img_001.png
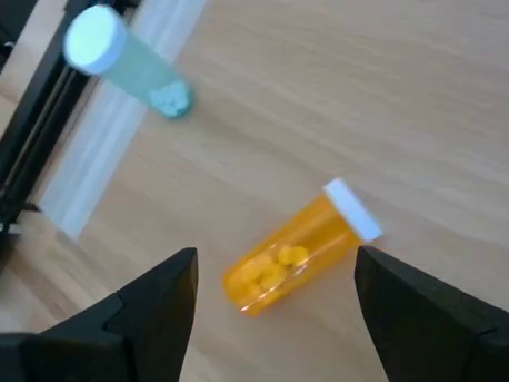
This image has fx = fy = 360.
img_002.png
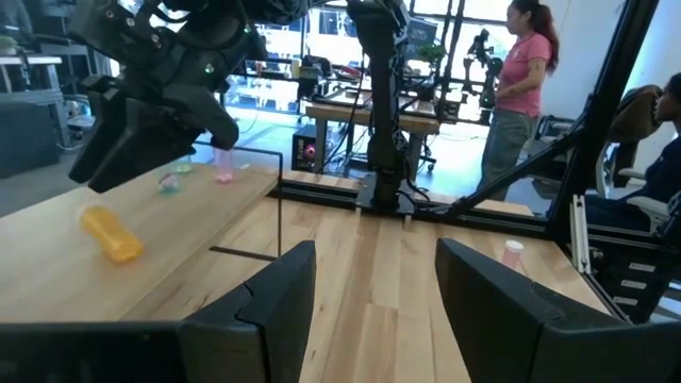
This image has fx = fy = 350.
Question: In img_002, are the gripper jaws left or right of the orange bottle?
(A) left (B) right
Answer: (B)

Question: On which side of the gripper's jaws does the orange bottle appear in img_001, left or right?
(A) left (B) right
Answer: (B)

